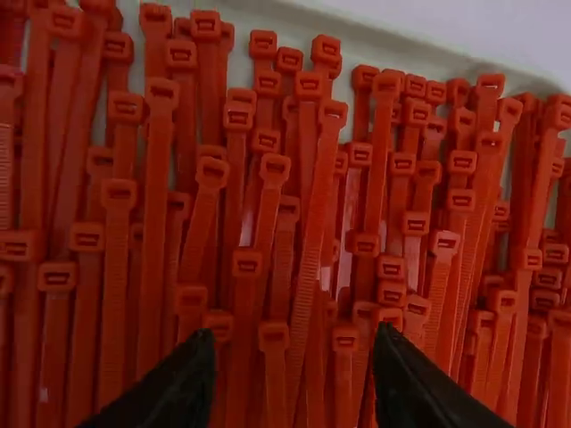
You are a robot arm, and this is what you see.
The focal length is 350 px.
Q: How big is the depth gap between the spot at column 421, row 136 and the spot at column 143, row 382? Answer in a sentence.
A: Along the optical axis, the spot at column 421, row 136 is offset behind the spot at column 143, row 382 by 6.7 cm.
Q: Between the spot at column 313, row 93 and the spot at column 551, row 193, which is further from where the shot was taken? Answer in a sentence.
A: Checking the spot at column 551, row 193 against the spot at column 313, row 93, the farther from the camera turns out to be the spot at column 551, row 193.
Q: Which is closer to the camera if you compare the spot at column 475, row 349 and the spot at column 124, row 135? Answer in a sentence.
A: Of the spot at column 124, row 135 and the spot at column 475, row 349, the one nearer the lens is the spot at column 124, row 135.
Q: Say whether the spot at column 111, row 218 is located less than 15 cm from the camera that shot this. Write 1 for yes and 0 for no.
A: 1
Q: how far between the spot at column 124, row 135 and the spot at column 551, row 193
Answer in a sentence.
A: The spot at column 124, row 135 and the spot at column 551, row 193 sit about 16.6 cm from each other.
